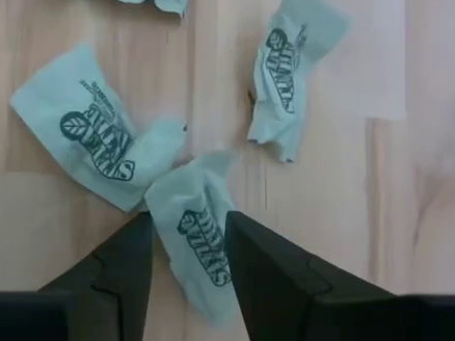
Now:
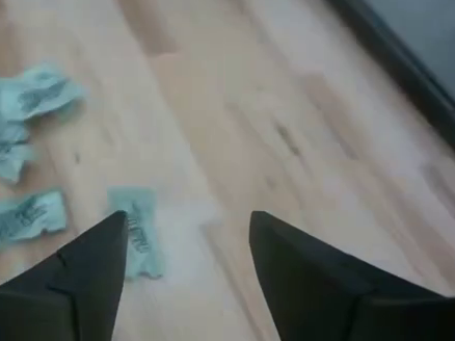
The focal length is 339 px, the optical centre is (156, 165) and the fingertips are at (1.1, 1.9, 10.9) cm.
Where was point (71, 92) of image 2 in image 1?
out of view
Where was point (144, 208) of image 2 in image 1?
[310, 50]
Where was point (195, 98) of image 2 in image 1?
out of view
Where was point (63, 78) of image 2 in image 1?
out of view
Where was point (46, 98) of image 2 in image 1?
out of view
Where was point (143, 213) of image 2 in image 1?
[304, 57]
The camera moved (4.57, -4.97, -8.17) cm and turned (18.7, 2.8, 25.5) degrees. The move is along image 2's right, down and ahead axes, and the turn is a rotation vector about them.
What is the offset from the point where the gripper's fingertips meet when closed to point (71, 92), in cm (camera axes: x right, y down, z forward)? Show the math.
Same point in image 1: out of view, so can't triangulate
Depth: about 25.3 cm
Right of the camera = (x - centre x) * depth / focal length = (71 - 156) * 25.3 / 339 = -6.3 cm
Down from the camera = (y - centre y) * depth / focal length = (92 - 165) * 25.3 / 339 = -5.4 cm
Offset = (right, down, depth) - fingertips = (-6.3, -5.4, 25.3) - (1.1, 1.9, 10.9) = (-7.4, -7.3, 14.4) cm
Between the fingers? no
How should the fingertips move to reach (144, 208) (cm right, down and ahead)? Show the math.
Same point in image 1: (310, 50)
Lens distortion: small
With the camera's turn undone = (310, 50) rotated by (-18.7, -2.8, -25.5) degrees = (245, 117)
Parallax in x = 245 - 144 = 101 px
Pixels from centre = 245 - 156 = 89 px
Depth = (focal length * move right - pixels from centre * move ahead) / parallax = (339 * 4.57 - 89 * (-8.17)) / 101 = (1549.23 - (-727.13)) / 101 = 2276.36 / 101 = 22.5 cm
Right of the camera = (x - centre x) * depth / focal length = (144 - 156) * 22.5 / 339 = -0.8 cm
Down from the camera = (y - centre y) * depth / focal length = (208 - 165) * 22.5 / 339 = 2.9 cm
Offset = (right, down, depth) - fingertips = (-0.8, 2.9, 22.5) - (1.1, 1.9, 10.9) = (-1.9, 1.0, 11.6) cm
Between the fingers? no
